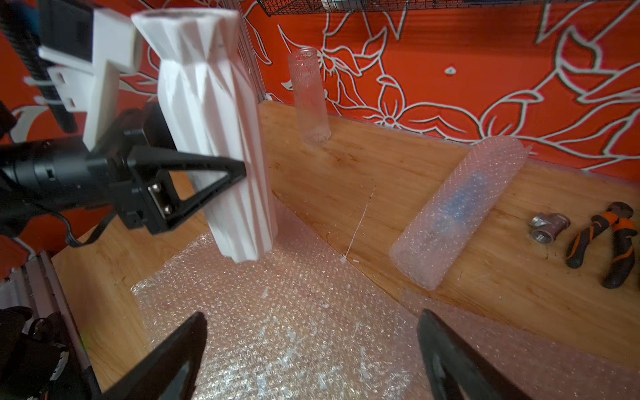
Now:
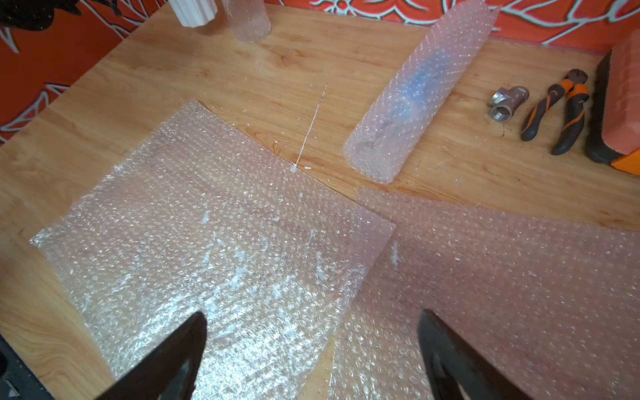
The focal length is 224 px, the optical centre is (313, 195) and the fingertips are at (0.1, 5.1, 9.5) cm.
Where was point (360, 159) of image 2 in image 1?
[404, 261]
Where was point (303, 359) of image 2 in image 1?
out of view
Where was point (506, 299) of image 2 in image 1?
out of view
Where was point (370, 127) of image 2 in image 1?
[415, 241]
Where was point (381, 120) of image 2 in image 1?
[425, 235]
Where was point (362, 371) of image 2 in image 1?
out of view
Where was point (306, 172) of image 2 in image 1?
[354, 265]
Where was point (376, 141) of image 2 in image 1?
[421, 253]
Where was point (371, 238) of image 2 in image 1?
[414, 344]
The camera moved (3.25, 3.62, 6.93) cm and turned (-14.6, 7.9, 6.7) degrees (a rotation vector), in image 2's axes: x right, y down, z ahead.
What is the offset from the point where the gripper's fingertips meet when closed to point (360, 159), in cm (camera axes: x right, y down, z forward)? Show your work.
Same point in image 1: (404, 261)
Lens distortion: small, but non-square pixels can throw off triangulation
Depth by eye ≈ 29.5 cm
Right of the camera ≈ 6.2 cm
Down from the camera ≈ -4.4 cm
From the fingertips = (right, down, depth) − fingertips = (6.2, -4.4, 29.5) − (0.1, 5.1, 9.5) = (6.1, -9.5, 20.0) cm
Between the fingers? no
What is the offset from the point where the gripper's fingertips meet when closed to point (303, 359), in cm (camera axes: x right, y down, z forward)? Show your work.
Same point in image 1: out of view, so can't triangulate
Depth by eye ≈ 22.9 cm
Right of the camera ≈ -1.0 cm
Down from the camera ≈ 15.7 cm
From the fingertips = (right, down, depth) − fingertips = (-1.0, 15.7, 22.9) − (0.1, 5.1, 9.5) = (-1.1, 10.6, 13.4) cm
Between the fingers? no
